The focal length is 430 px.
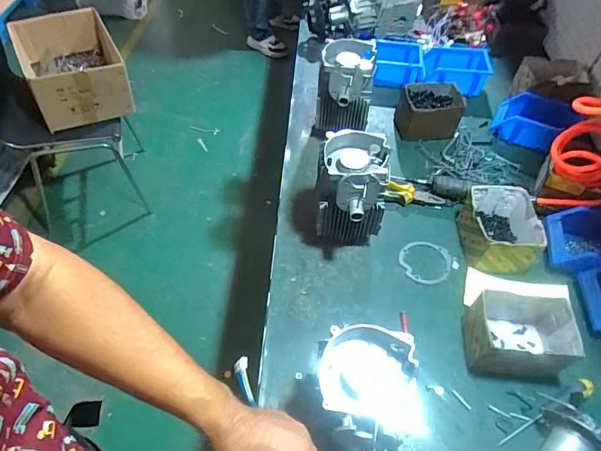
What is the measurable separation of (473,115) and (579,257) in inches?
19.50

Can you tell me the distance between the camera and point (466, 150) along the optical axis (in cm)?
106.2

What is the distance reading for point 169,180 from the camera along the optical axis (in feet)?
6.548

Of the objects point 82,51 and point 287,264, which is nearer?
point 287,264

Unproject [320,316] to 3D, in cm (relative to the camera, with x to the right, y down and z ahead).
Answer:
(3.5, 17.0, 80.0)

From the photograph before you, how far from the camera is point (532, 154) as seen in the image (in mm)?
1051

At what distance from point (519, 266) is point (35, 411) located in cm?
80.9

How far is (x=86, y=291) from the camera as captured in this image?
0.380 m

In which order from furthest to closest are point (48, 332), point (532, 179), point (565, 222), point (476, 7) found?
point (476, 7)
point (532, 179)
point (565, 222)
point (48, 332)

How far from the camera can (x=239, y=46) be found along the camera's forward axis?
2.552 m

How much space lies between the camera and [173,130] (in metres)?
2.165

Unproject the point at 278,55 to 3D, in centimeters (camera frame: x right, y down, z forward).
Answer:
(-13.1, -98.8, 250.8)

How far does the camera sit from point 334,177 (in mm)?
741

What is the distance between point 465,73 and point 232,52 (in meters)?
1.667

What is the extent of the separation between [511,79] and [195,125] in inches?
56.97

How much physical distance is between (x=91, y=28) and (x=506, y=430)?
64.96 inches

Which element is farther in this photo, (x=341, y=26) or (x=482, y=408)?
(x=341, y=26)

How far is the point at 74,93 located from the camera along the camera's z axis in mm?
1350

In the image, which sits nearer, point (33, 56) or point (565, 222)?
point (565, 222)

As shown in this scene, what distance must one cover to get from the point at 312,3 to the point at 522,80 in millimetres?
731

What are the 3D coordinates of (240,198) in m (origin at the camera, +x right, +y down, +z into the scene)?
(-0.265, -0.116, 1.862)

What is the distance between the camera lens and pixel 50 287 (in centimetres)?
36.5

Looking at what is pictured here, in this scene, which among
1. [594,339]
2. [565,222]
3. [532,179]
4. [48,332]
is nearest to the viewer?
[48,332]
